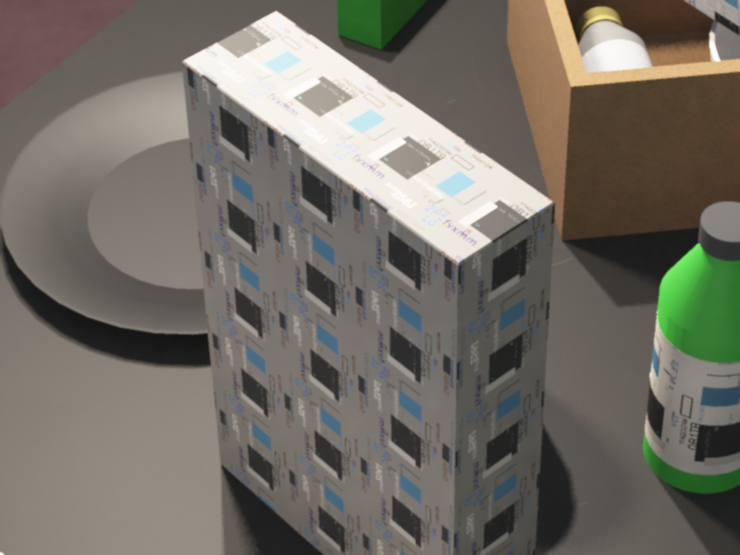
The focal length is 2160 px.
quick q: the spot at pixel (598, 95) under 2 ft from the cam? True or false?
False
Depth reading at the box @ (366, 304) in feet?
3 ft
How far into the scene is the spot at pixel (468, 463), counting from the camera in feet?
3 ft
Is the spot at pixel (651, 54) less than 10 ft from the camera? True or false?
True
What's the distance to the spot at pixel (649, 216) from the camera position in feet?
4 ft
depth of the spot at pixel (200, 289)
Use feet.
4 ft
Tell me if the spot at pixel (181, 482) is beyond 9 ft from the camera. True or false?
False
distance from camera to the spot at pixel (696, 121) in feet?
4 ft
